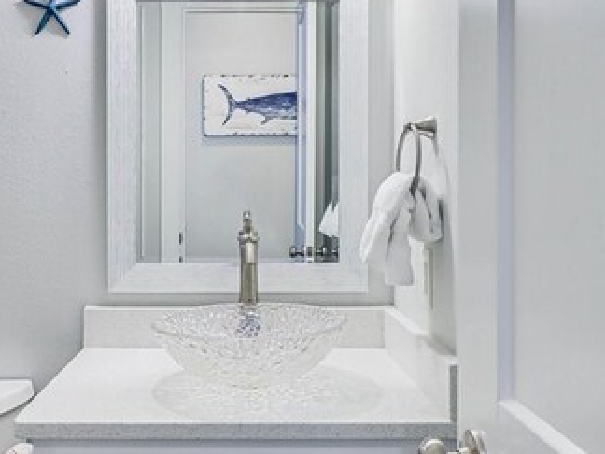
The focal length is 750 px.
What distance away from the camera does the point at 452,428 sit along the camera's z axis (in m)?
1.28

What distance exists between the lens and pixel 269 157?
1812 mm

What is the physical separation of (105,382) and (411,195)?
70 centimetres

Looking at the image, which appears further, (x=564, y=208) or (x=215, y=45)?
(x=215, y=45)

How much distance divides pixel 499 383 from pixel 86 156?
127cm

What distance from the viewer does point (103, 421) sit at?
4.04 ft

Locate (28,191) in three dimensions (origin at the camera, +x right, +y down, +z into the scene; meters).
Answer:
(-0.65, -0.08, 1.76)

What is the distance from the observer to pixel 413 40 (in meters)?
1.61

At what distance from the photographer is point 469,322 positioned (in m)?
0.84

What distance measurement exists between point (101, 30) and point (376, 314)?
0.94m

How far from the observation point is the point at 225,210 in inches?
71.2

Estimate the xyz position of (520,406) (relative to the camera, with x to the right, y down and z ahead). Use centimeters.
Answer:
(20, 17, 73)

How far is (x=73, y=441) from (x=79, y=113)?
2.74 ft

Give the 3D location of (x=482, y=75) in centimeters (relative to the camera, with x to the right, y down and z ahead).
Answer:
(18, -16, 78)

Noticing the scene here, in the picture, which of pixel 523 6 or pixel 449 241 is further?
pixel 449 241

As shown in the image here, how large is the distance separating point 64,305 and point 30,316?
83mm

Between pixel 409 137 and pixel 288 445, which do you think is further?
pixel 409 137

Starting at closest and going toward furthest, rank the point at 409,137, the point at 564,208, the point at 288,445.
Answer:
the point at 564,208, the point at 288,445, the point at 409,137

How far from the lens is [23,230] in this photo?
176 centimetres

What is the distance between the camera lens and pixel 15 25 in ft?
5.68

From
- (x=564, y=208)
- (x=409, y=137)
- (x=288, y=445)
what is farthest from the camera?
(x=409, y=137)

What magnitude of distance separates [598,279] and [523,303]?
14cm

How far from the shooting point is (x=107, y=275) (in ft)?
5.85
